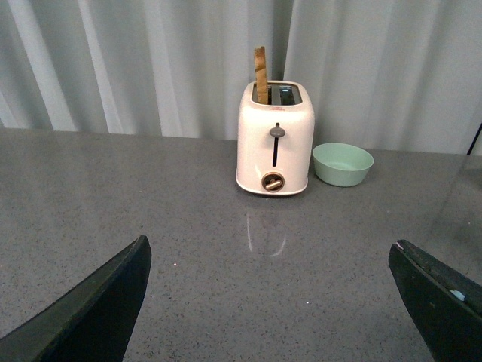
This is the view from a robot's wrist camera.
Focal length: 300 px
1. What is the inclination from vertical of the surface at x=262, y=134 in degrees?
4 deg
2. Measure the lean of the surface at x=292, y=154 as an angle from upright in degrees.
0 deg
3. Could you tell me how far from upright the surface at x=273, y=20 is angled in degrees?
3 deg
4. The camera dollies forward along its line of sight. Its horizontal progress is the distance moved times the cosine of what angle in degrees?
31 deg
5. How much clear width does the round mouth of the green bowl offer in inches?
4 in
